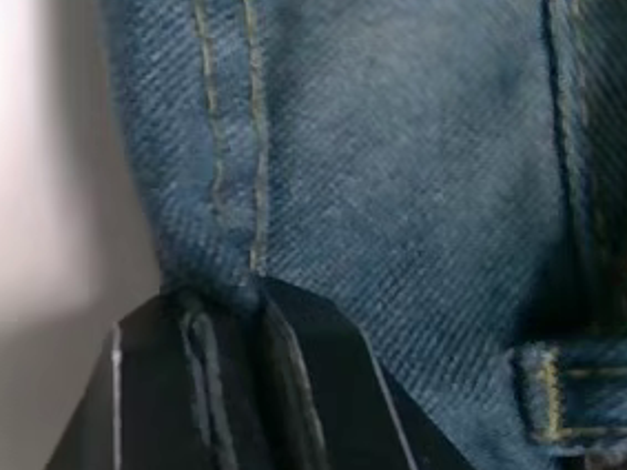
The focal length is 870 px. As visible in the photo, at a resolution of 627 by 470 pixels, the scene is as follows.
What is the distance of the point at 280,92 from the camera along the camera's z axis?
8.9 cm

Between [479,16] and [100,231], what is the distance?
0.047 metres

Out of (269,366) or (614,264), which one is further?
(614,264)

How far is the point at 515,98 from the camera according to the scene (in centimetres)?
10.2

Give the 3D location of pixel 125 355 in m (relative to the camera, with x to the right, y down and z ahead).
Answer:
(-0.016, 0.010, 0.070)

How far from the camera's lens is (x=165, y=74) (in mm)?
80

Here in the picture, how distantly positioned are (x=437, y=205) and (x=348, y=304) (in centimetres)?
1.5

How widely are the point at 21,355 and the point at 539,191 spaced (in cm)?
6.0

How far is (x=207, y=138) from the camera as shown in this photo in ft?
0.266

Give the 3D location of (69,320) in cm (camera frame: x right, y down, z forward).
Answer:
(-2.6, 0.9, 9.1)

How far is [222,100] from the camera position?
8.2 centimetres

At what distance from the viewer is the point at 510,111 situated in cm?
10.2

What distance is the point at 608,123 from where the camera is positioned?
0.103 metres

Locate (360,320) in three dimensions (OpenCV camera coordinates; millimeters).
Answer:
(5, 9, 94)

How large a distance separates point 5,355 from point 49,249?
0.48 inches

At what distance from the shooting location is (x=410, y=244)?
9.7 cm

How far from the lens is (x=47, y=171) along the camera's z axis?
88 mm
